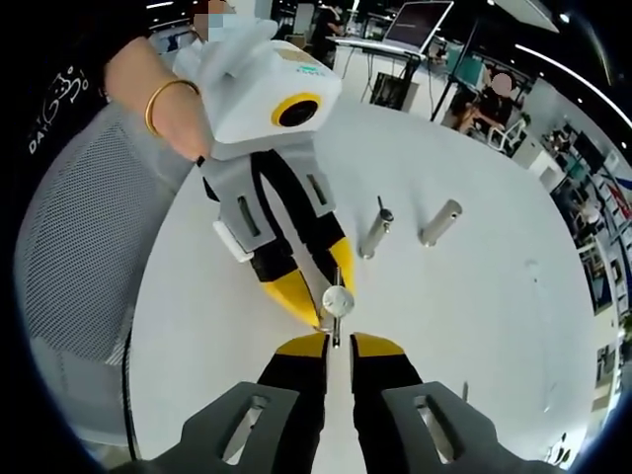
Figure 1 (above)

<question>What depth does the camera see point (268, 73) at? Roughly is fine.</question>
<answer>6 cm</answer>
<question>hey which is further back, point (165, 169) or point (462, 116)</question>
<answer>point (462, 116)</answer>
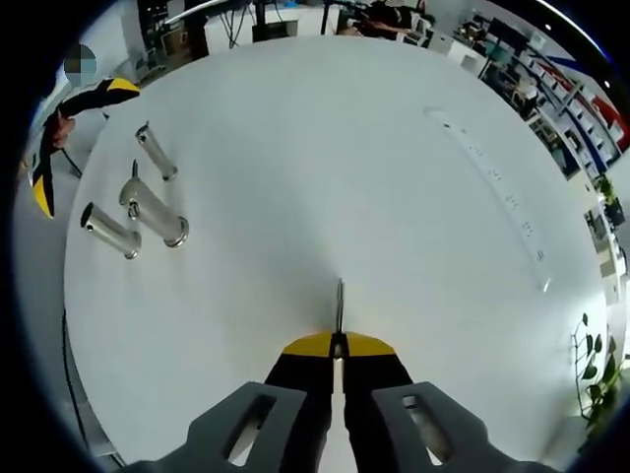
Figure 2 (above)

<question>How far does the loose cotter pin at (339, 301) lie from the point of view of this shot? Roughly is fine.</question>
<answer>13 cm</answer>
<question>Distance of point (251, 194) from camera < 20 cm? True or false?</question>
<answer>true</answer>
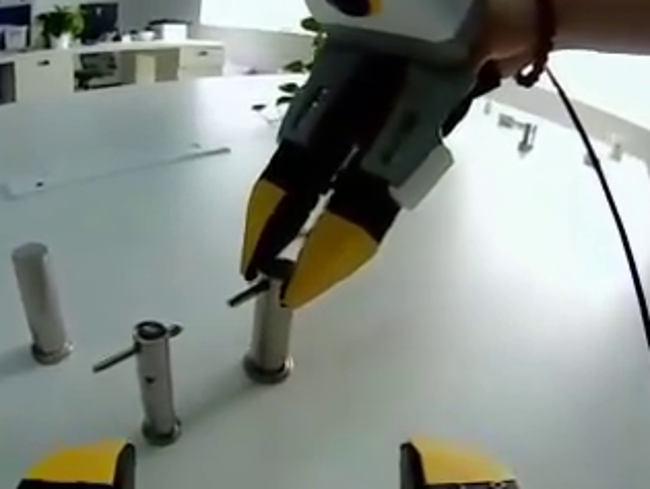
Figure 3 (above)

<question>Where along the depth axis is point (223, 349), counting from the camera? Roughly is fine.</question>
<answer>24 cm</answer>
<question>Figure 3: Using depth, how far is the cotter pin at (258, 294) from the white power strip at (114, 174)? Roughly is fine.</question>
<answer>33 cm</answer>
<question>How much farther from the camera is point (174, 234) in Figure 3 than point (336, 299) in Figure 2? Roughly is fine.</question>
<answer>21 cm</answer>
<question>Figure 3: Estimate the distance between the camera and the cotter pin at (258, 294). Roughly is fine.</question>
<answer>21 cm</answer>
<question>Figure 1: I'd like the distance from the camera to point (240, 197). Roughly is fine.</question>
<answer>12 cm</answer>
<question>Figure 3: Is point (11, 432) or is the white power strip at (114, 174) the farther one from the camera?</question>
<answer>the white power strip at (114, 174)</answer>
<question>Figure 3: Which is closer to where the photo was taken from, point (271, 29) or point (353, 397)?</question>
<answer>point (353, 397)</answer>
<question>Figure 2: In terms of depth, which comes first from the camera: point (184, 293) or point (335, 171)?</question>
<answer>point (184, 293)</answer>
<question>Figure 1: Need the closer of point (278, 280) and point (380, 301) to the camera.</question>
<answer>point (278, 280)</answer>
